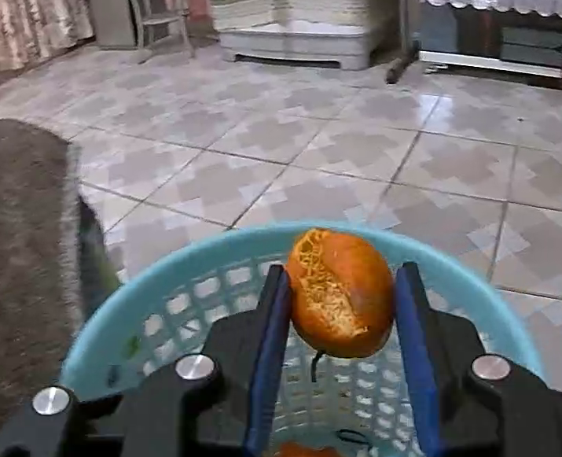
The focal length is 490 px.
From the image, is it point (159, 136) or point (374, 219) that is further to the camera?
point (159, 136)

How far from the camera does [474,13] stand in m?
1.613

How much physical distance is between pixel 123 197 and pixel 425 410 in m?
1.365

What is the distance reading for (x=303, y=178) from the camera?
1319 millimetres

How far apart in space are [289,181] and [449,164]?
448mm

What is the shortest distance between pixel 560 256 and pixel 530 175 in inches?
13.36

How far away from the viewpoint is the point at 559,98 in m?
1.544

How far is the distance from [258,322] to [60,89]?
2507 mm

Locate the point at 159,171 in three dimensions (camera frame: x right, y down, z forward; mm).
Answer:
(-374, -166, 1444)

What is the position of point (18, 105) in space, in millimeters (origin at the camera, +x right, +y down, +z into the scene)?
(-1335, -552, 2123)

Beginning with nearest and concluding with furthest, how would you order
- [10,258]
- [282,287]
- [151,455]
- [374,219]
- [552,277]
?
[151,455] → [282,287] → [10,258] → [552,277] → [374,219]

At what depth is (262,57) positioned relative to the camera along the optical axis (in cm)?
217.5

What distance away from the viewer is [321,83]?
1853 millimetres

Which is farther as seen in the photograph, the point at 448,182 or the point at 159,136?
the point at 159,136

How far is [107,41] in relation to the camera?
8.916 ft

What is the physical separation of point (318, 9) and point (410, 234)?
1.171 meters

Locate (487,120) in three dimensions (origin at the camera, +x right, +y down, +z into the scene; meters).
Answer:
(0.676, -0.342, 1.459)

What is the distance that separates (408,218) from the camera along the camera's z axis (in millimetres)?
1122

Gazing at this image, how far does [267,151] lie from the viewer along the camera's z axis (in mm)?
1461

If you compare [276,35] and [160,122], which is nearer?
[160,122]

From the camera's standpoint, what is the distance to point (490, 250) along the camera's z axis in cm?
99.3

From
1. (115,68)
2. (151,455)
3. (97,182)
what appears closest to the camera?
(151,455)

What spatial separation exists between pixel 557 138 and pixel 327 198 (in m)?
0.772
